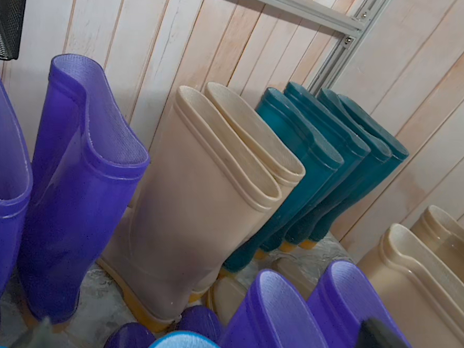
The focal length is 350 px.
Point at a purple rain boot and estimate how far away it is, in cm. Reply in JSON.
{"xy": [92, 159], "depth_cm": 26.3}
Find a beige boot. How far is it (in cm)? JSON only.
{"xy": [208, 187], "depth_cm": 35.1}
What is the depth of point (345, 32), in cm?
78.1
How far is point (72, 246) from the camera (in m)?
0.318
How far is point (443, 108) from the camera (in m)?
0.715
